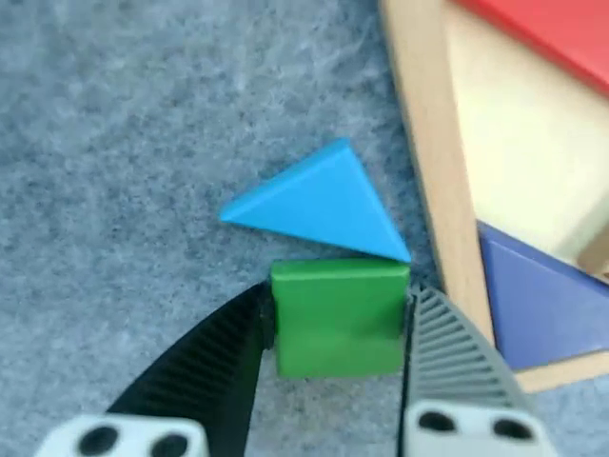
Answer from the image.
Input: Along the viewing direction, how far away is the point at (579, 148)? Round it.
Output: It's 4 in away.
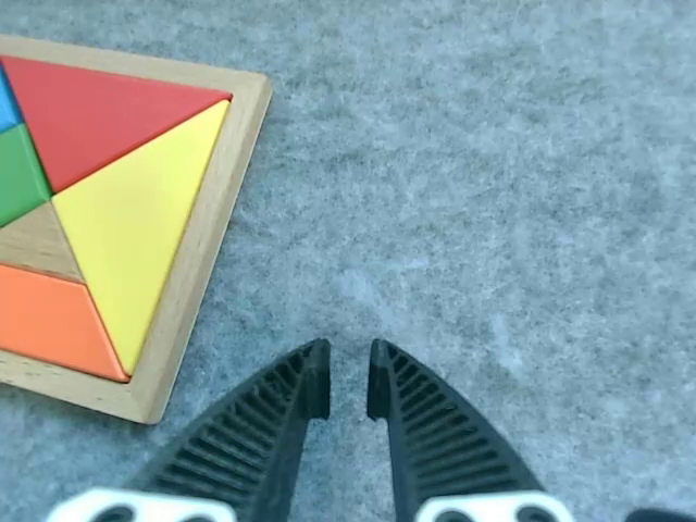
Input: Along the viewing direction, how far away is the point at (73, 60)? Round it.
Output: It's 7 in away.
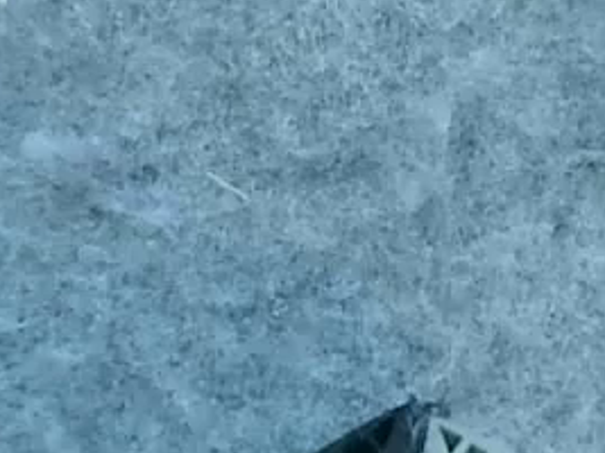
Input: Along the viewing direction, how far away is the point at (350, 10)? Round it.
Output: It's 5 in away.
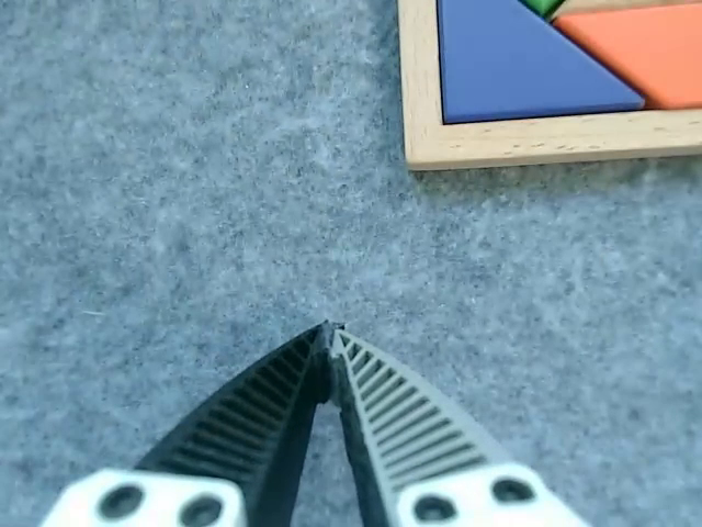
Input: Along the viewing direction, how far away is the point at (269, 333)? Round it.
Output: It's 5 in away.
